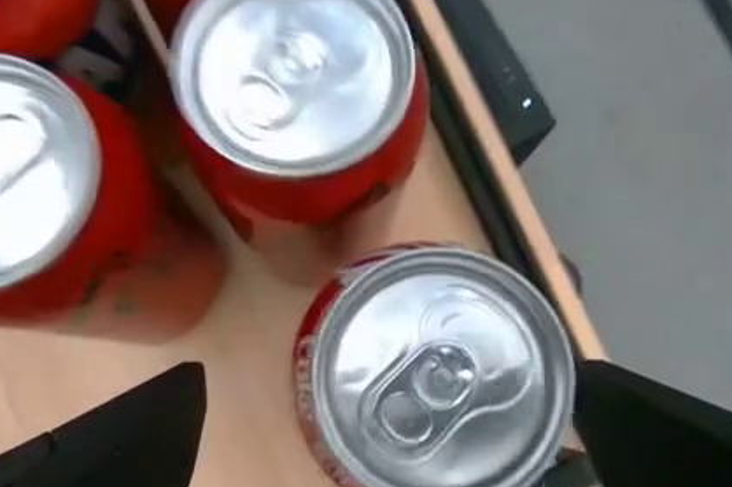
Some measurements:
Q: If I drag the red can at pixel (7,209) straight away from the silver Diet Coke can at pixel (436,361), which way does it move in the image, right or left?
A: Left
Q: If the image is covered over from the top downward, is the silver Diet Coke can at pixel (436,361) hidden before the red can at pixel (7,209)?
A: No
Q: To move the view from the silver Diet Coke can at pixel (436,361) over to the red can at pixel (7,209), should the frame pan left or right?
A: Left
